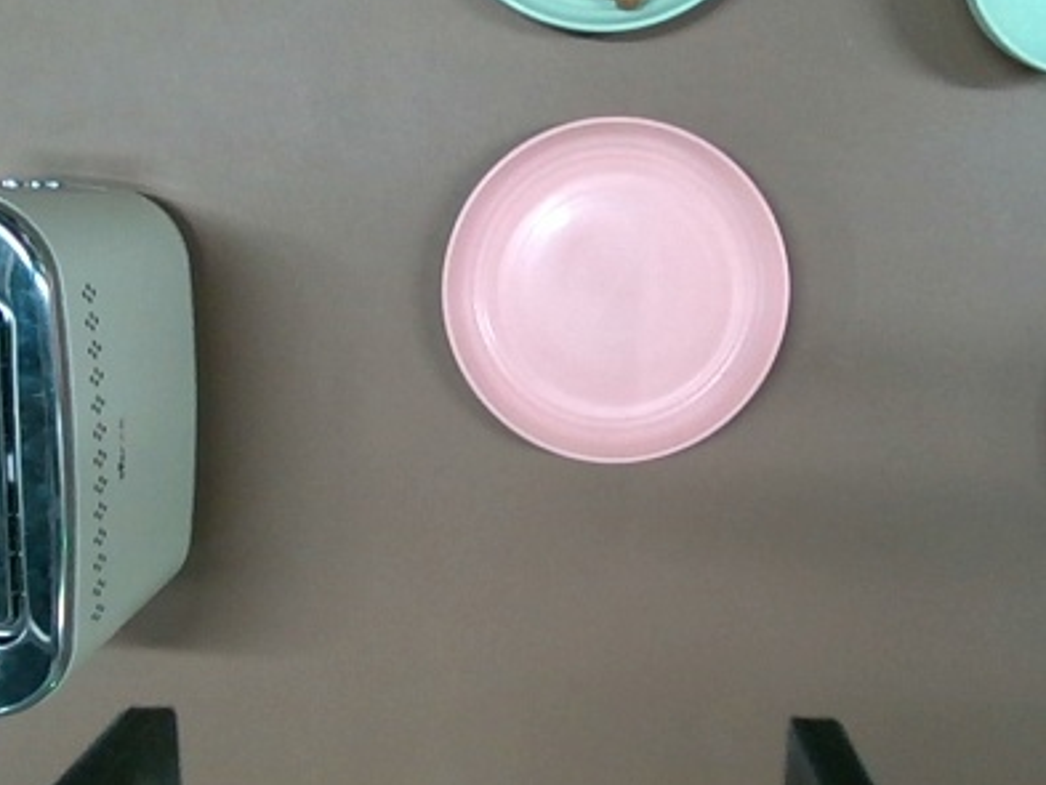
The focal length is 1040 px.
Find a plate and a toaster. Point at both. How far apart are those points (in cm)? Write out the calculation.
Plate: at (613, 291), depth ≈ 60.6 cm
Toaster: at (17, 307), depth ≈ 44.4 cm
Gap across the image ≈ 26.9 cm
Depth gap = 60.6 - 44.4 = 16.2 cm
Straight-line distance = sqrt(gap across the image^2 + depth gap^2) = sqrt(26.9^2 + 16.2^2) = 31.4 cm
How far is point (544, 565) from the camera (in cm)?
64.2
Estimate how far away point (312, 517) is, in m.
0.641
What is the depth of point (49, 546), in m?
0.466
